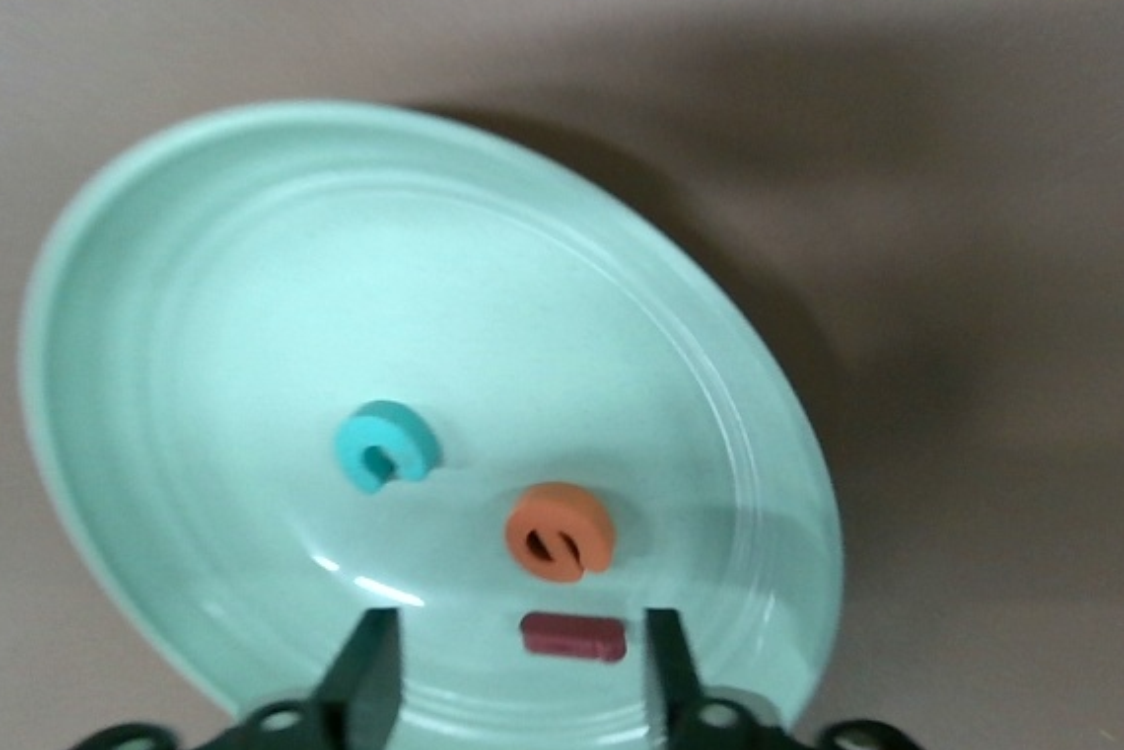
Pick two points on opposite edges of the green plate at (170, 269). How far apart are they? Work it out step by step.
True size ≈ 19.1 cm
Edge pixels: (43, 247), (823, 672)
Size in pixels = √((823 - 43)² + (672 - 247)²) = 888 px
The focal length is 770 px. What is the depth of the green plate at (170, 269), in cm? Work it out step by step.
Distance from the camera = focal length · true size / size in pixels = 770 · 19.1 / 888 = 16.6 cm
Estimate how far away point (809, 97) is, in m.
0.135
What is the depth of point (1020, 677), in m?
0.178
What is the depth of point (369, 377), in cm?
17.9
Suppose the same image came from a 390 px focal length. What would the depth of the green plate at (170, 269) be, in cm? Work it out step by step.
Distance from the camera = focal length · true size / size in pixels = 390 · 19.1 / 888 = 8.4 cm
